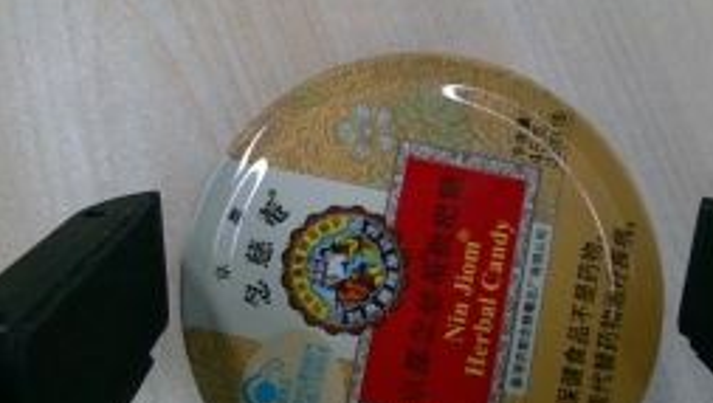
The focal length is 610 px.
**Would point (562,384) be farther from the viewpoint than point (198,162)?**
No.

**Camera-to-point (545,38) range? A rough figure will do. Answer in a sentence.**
The depth is 117 millimetres.

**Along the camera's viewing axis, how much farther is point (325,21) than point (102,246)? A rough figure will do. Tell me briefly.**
44 millimetres more distance.

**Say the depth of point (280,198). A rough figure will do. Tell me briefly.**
Somewhere near 90 millimetres.

